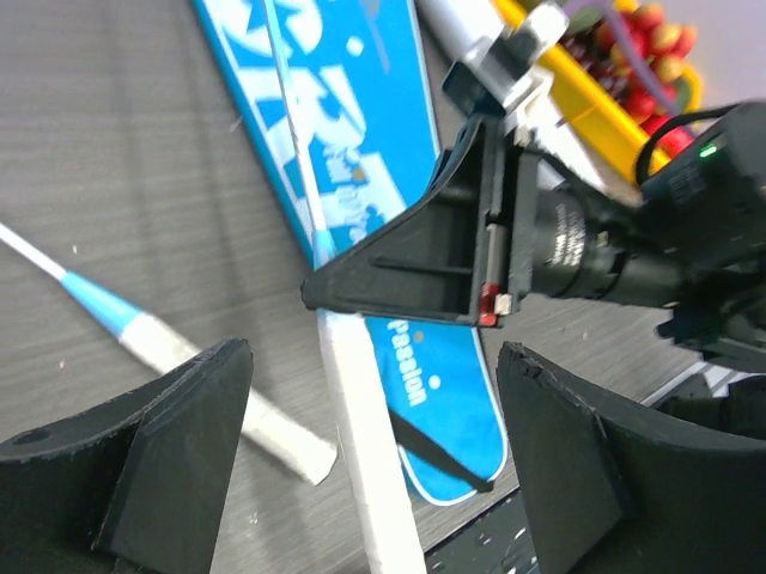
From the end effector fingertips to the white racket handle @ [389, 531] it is 12.3 cm.
